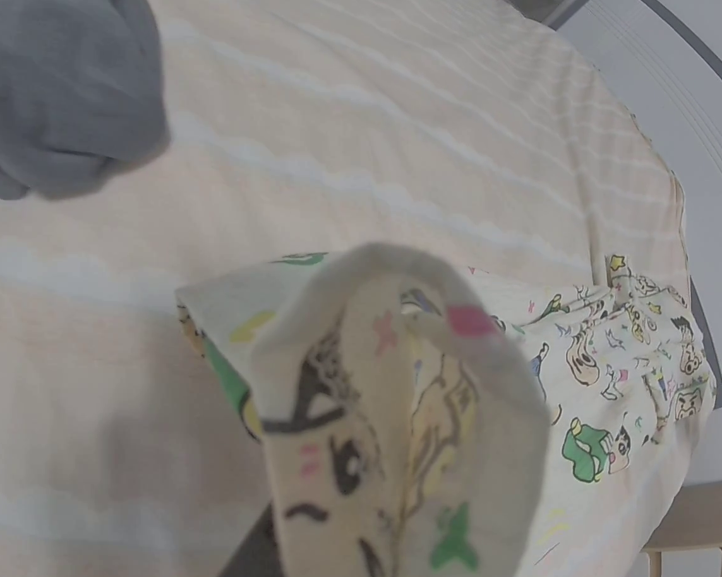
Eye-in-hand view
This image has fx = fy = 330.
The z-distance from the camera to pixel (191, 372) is 10 centimetres.
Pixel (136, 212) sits 11 centimetres from the camera.
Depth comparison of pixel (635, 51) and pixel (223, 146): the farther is pixel (635, 51).
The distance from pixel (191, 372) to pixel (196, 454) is 3 centimetres.
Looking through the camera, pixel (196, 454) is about 9 centimetres away.
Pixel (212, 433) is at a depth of 10 centimetres.
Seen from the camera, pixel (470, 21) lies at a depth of 49 centimetres.
